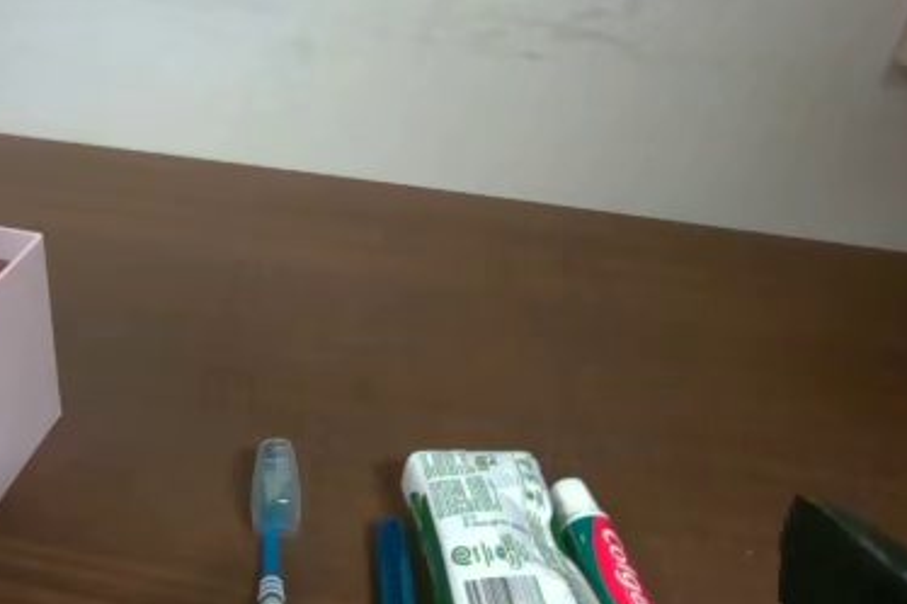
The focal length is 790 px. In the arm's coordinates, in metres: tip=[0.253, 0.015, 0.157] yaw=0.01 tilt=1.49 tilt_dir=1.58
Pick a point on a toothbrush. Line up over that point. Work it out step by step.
Toothbrush: at (277, 486)
Going straight down, the gripper lands: below the picture
Offset right in the picture ≈ -0.011 m
Offset up in the picture ≈ 0.158 m
Picture right, in the arm's axes = (cos(yaw), sin(yaw)) = (cos(0.01), sin(0.01)) = (1.000, 0.010)
Picture up, in the arm's axes = (-sin(yaw), cos(yaw)) = (-0.010, 1.000)
Move = offset right × picture right + offset up × picture up = -0.011 × (1.000, 0.010) + 0.158 × (-0.010, 1.000) = (-0.013, 0.158) m
New position = tip + move = (0.253, 0.015) + (-0.013, 0.158) = (0.240, 0.173) m
Length of the move = √((-0.013)² + 0.158²) = 0.159 m
Lined up already (within 0.02 m)? 0.159 ≥ 0.02, so no
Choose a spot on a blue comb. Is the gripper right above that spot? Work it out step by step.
Blue comb: at (394, 573)
Going straight down, the gripper lands: below the picture
Offset right in the picture ≈ 0.034 m
Offset up in the picture ≈ 0.132 m
Picture right, in the arm's axes = (cos(yaw), sin(yaw)) = (cos(0.01), sin(0.01)) = (1.000, 0.010)
Picture up, in the arm's axes = (-sin(yaw), cos(yaw)) = (-0.010, 1.000)
Move = offset right × picture right + offset up × picture up = 0.034 × (1.000, 0.010) + 0.132 × (-0.010, 1.000) = (0.033, 0.132) m
New position = tip + move = (0.253, 0.015) + (0.033, 0.132) = (0.286, 0.147) m
Length of the move = √(0.033² + 0.132²) = 0.136 m
Lined up (within 0.02 m)? 0.136 ≥ 0.02, so no
